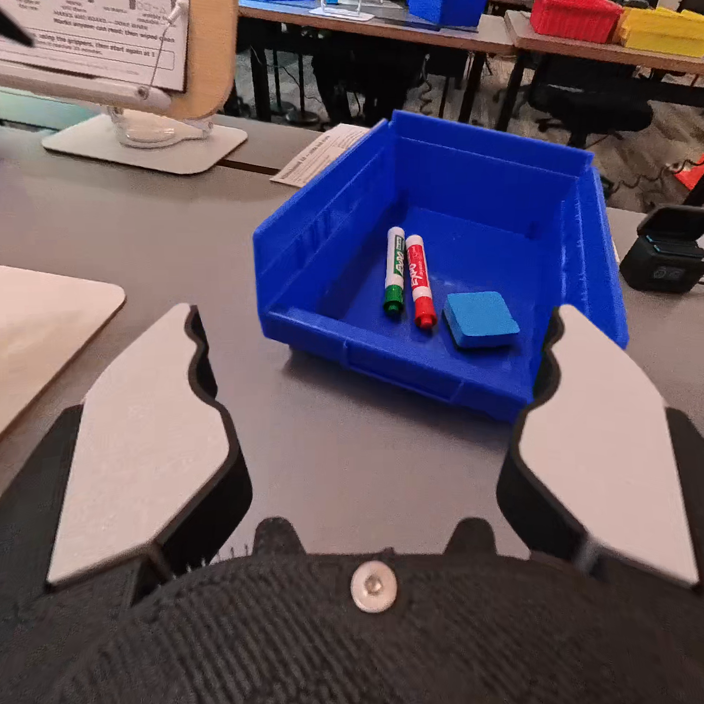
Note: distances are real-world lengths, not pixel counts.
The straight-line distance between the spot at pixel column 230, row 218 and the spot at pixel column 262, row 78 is 1.88 meters.
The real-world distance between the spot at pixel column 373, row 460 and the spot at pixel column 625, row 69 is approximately 1.88 meters.
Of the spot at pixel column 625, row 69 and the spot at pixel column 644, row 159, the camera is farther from the spot at pixel column 644, row 159.
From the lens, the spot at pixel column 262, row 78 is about 1.83 meters away.
